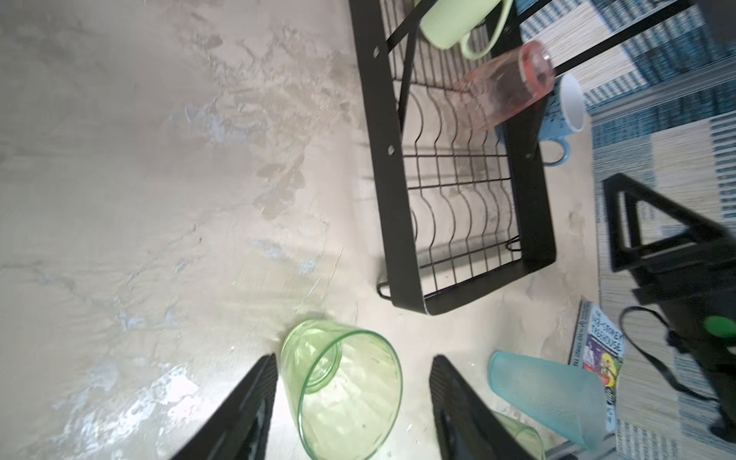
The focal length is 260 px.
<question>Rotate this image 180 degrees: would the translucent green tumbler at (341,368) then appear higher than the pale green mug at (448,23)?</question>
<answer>yes</answer>
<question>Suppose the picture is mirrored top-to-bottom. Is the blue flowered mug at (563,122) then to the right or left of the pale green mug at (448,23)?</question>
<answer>right</answer>
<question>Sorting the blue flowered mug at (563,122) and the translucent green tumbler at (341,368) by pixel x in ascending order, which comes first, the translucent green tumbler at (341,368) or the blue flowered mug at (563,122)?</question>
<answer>the translucent green tumbler</answer>
